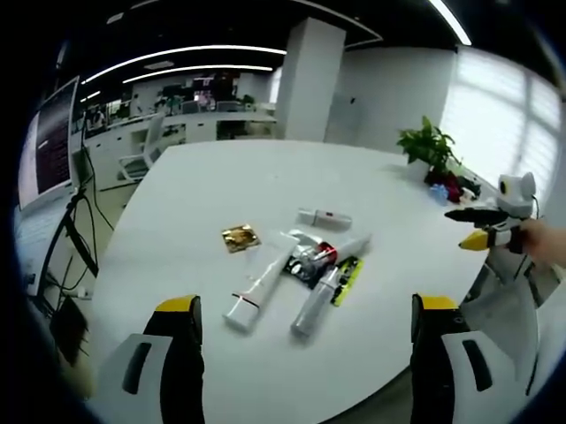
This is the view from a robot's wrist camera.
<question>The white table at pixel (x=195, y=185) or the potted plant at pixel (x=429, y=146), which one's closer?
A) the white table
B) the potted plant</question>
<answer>A</answer>
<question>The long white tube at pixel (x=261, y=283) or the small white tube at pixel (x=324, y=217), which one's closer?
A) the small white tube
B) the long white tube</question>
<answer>B</answer>
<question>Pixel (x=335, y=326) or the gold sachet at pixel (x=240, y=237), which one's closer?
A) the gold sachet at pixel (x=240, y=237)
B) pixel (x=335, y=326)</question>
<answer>B</answer>
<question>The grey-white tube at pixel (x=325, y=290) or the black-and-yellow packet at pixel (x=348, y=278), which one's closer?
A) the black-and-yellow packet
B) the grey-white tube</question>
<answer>B</answer>
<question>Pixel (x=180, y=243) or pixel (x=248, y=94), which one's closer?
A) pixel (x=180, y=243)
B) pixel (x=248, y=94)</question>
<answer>A</answer>
